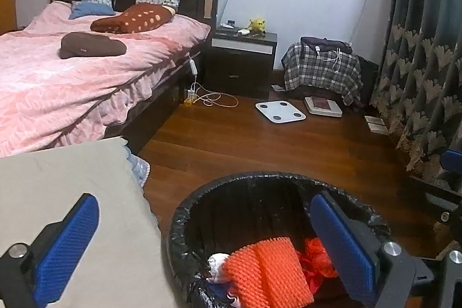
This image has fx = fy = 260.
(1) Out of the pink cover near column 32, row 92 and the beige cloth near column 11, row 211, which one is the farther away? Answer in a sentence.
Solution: When the pink cover near column 32, row 92 and the beige cloth near column 11, row 211 are compared by camera distance, the farther is the pink cover.
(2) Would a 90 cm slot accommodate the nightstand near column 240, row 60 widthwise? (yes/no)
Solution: Yes.
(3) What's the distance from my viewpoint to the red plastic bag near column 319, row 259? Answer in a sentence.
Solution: In this image, the depth of the red plastic bag near column 319, row 259 is roughly 36.2 cm.
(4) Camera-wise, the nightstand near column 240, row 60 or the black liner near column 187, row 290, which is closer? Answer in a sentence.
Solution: Between the nightstand near column 240, row 60 and the black liner near column 187, row 290, the one closer to the camera is the black liner.
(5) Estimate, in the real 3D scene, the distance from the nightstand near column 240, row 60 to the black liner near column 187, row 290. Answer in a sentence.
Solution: The straight-line distance between the nightstand near column 240, row 60 and the black liner near column 187, row 290 is 178.6 cm.
